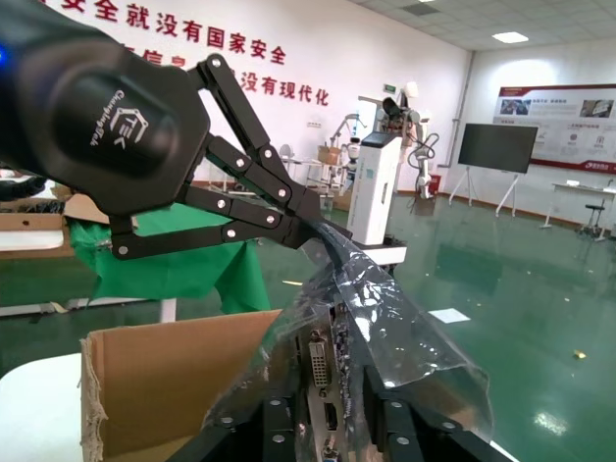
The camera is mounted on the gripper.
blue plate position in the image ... Not in view
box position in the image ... column 182, row 384
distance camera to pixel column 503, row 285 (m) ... 3.4
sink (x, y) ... Can't see any sink
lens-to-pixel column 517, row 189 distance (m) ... 6.6
